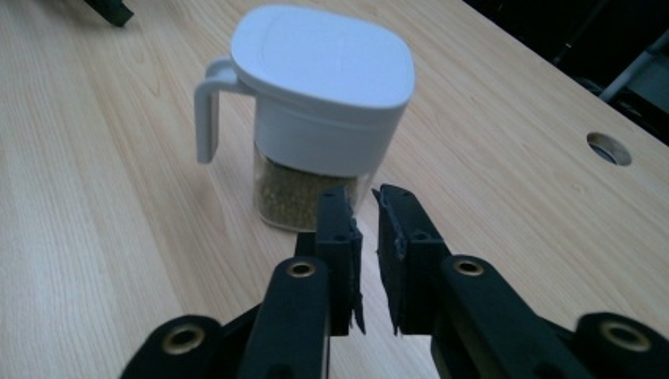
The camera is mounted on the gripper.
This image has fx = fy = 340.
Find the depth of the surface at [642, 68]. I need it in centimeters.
126.0 centimeters
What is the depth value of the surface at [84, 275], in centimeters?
19.0 centimeters
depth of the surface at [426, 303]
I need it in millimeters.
77 millimeters
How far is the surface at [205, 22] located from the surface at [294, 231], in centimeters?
26.6 centimeters
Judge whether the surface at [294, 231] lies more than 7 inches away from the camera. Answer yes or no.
Yes
